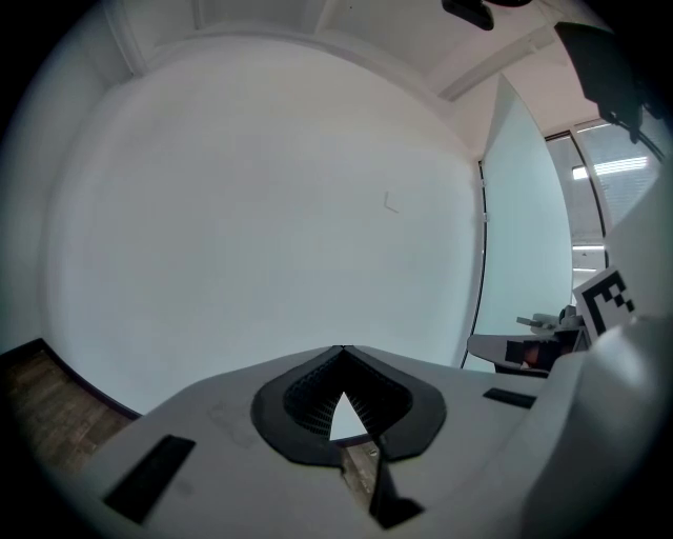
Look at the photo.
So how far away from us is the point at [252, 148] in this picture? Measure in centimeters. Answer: Estimated at 49.2 cm.
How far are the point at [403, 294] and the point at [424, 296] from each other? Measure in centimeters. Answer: I'd say 16.7 cm.
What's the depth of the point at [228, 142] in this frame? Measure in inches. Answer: It's about 17.9 in away.
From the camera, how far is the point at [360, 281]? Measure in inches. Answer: 26.4 in or so.
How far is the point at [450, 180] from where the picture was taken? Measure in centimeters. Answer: The point at [450, 180] sits about 90.6 cm away.
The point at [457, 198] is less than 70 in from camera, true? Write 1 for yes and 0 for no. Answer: 1
